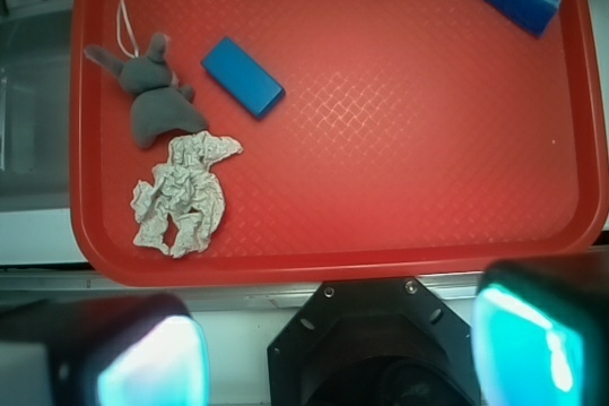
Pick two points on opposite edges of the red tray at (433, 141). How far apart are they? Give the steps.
Real size ≈ 41.2 cm
Edges: (72, 99), (597, 86)
Apparent size = √((597 − 72)² + (99 − 86)²) = 525 px
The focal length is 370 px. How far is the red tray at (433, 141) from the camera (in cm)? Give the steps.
Distance from the camera = focal length × real size ÷ apparent size = 370 × 41.2 ÷ 525 = 29.0 cm
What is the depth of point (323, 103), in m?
0.293
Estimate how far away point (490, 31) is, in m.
0.296
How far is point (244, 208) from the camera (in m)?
0.287
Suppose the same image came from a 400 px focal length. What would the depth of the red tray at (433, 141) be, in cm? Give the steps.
Distance from the camera = focal length × real size ÷ apparent size = 400 × 41.2 ÷ 525 = 31.4 cm
